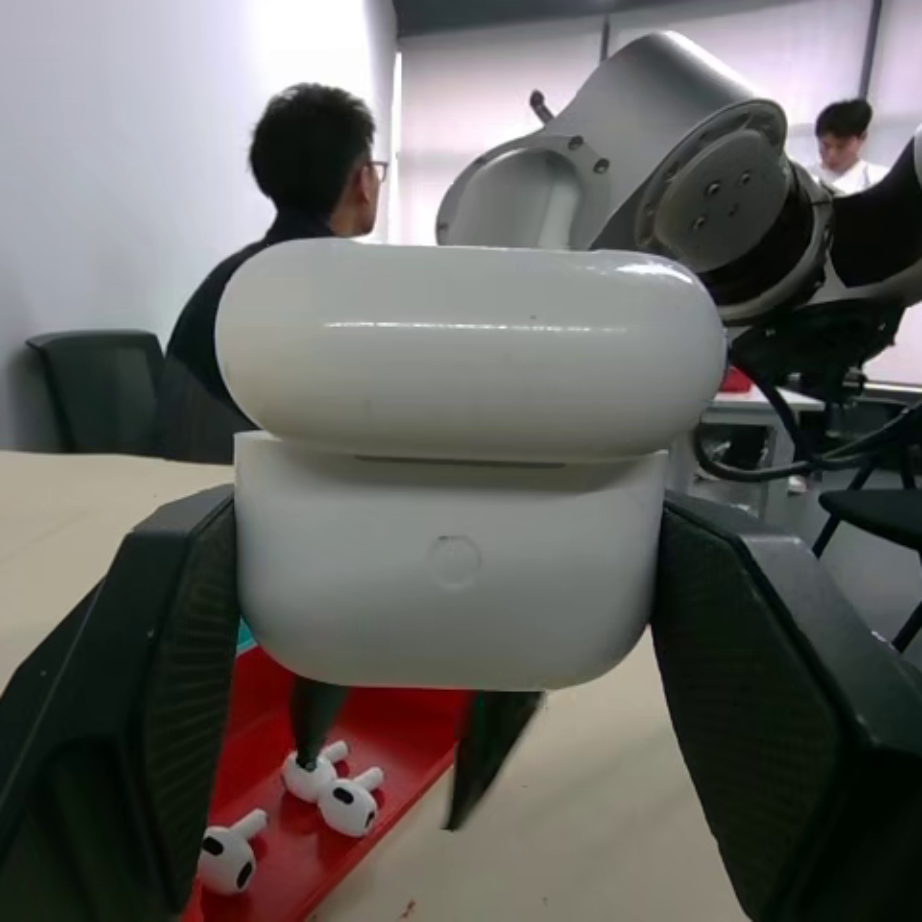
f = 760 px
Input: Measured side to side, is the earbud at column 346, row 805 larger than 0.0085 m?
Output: Yes.
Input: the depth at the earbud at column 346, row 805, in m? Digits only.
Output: 0.270
